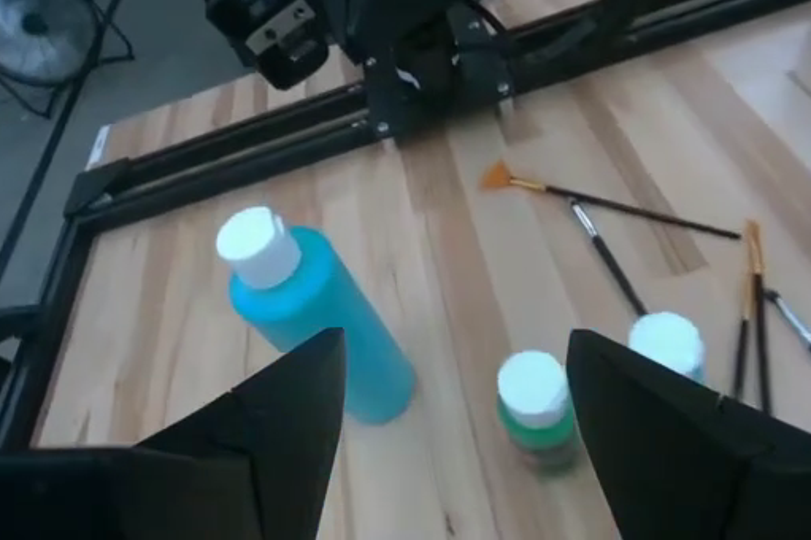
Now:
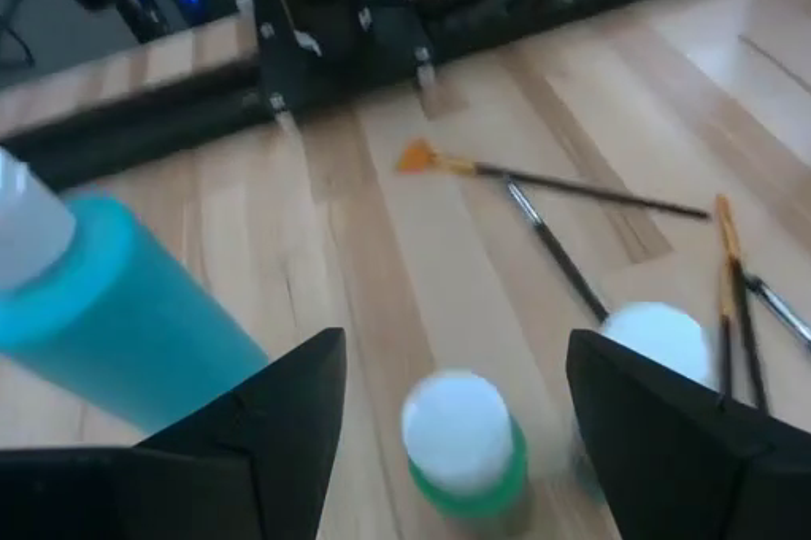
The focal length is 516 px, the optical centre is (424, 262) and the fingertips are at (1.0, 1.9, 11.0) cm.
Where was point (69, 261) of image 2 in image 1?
[296, 275]
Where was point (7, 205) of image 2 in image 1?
[274, 244]
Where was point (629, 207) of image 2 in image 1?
[673, 227]
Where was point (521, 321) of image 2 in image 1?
[579, 316]
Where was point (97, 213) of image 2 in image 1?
[312, 244]
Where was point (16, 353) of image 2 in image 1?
[263, 326]
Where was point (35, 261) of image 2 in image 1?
[281, 275]
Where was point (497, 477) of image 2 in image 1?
[558, 419]
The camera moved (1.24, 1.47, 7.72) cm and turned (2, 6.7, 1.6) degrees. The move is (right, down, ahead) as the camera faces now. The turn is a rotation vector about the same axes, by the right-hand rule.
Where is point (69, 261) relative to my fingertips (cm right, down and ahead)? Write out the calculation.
In image 1: (296, 275)
Lens distortion: small
Without the rotation = (296, 275) rotated by (-2, -6.7, -1.6) degrees = (230, 298)
Disparity in x = 230 - 69 = 161 px
Pixels from centre = 230 - 424 = -194 px
Depth = (focal length × move right - pixels from centre × move ahead) / disparity = (516 × 1.24 - (-194) × 7.72) / 161 = (639.84 - (-1497.68)) / 161 = 2137.52 / 161 = 13.3 cm
Right of the camera ≈ -9.3 cm
Down from the camera ≈ 0.0 cm
From the fingertips = (right, down, depth) - fingertips = (-9.3, 0.0, 13.3) - (1.0, 1.9, 11.0) = (-10.3, -1.9, 2.3) cm
Is that point where the fingertips would close? no
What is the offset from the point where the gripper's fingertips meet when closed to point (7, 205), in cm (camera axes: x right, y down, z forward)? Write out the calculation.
In image 1: (274, 244)
Lens distortion: small
Without the rotation = (274, 244) rotated by (-2, -6.7, -1.6) degrees = (206, 267)
Disparity in x = 206 - 7 = 199 px
Pixels from centre = 206 - 424 = -218 px
Depth = (focal length × move right - pixels from centre × move ahead) / disparity = (516 × 1.24 - (-218) × 7.72) / 199 = (639.84 - (-1682.96)) / 199 = 2322.8 / 199 = 11.7 cm
Right of the camera = (x - centre x) × depth / focal length = (7 - 424) × 11.7 / 516 = -9.5 cm
Down from the camera = (y - centre y) × depth / focal length = (205 - 262) × 11.7 / 516 = -1.3 cm
From the fingertips = (right, down, depth) - fingertips = (-9.5, -1.3, 11.7) - (1.0, 1.9, 11.0) = (-10.5, -3.2, 0.7) cm
Is that point where the fingertips would close? no
